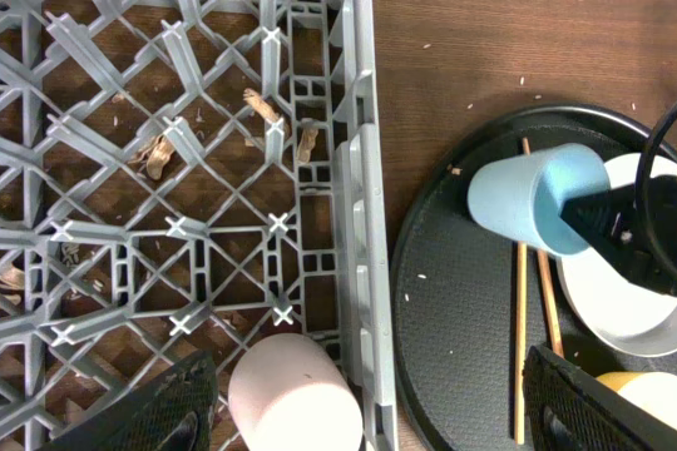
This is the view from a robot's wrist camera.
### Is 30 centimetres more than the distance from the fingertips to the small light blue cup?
Yep.

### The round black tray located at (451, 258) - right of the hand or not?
Yep.

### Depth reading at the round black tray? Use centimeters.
34.4 centimetres.

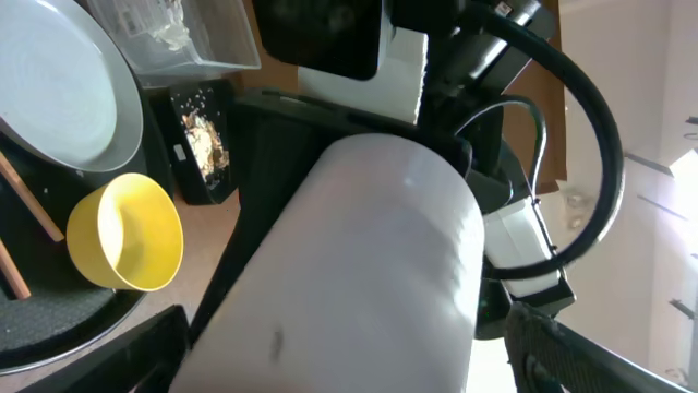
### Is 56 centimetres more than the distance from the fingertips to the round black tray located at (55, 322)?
Yep.

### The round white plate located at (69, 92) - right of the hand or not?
Nope.

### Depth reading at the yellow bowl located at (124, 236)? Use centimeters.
38.4 centimetres.

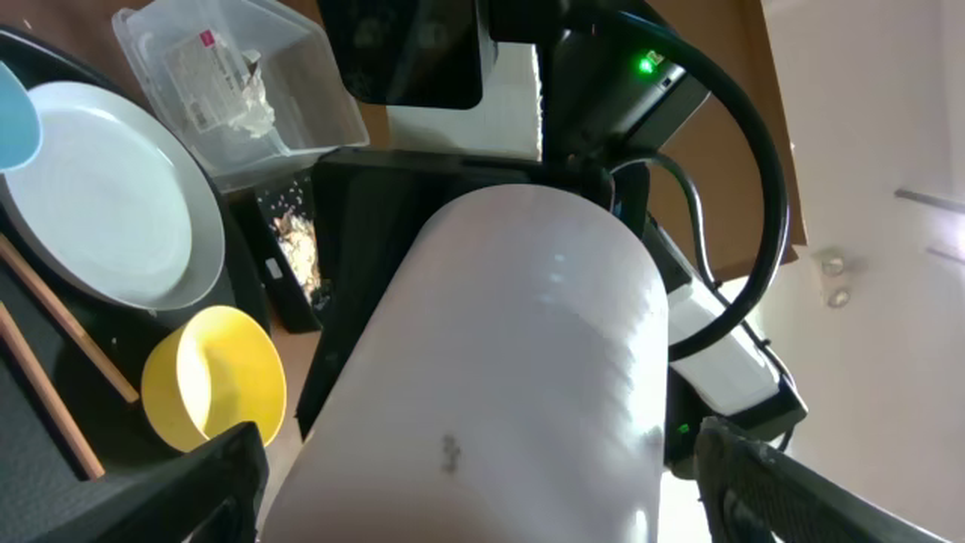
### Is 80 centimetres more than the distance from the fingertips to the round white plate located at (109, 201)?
Yep.

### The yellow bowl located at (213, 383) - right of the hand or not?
Nope.

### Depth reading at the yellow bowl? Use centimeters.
42.0 centimetres.

